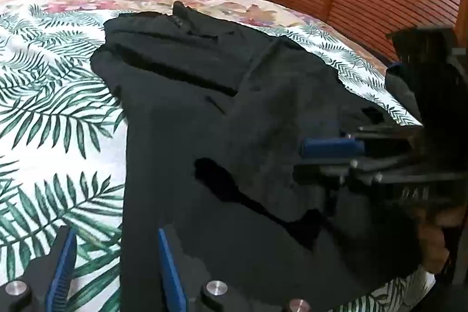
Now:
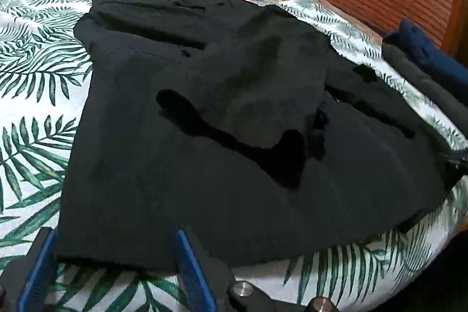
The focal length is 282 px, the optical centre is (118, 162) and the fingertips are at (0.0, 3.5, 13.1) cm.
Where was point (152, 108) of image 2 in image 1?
[185, 168]
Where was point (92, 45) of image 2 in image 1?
[118, 89]
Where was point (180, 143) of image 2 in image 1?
[211, 207]
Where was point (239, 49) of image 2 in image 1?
[260, 96]
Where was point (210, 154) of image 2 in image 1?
[239, 218]
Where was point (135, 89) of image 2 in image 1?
[167, 145]
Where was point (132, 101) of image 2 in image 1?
[165, 159]
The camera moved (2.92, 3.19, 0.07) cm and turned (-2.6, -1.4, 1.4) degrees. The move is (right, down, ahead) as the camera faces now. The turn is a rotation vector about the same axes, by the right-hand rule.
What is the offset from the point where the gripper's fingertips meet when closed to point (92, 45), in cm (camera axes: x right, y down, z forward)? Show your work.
Same point in image 1: (118, 89)
Lens distortion: small
Corrected for the turn = (118, 89) rotated by (2.6, 1.4, -1.4) degrees = (123, 75)
Parallax in x = 123 - 92 = 31 px
Pixels from centre = 123 - 118 = 5 px
Depth = (focal length · move right - pixels from centre · move ahead) / parallax = (282 · 2.92 - 5 · 0.07) / 31 = (823.44 - 0.35) / 31 = 823.09 / 31 = 26.6 cm
Right of the camera ≈ -2.6 cm
Down from the camera ≈ -11.8 cm
From the fingertips = (right, down, depth) - fingertips = (-2.6, -11.8, 26.6) - (0.0, 3.5, 13.1) = (-2.6, -15.3, 13.5) cm
Would the fingertips close on that exact spot? no
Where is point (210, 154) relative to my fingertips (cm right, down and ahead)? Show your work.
Same point in image 1: (239, 218)
Lens distortion: too large to triangulate
Depth by eye ≈ 15.3 cm
Right of the camera ≈ 5.2 cm
Down from the camera ≈ -0.4 cm
From the fingertips = (right, down, depth) - fingertips = (5.2, -0.4, 15.3) - (0.0, 3.5, 13.1) = (5.2, -3.9, 2.2) cm
Would the fingertips close on that exact spot? no
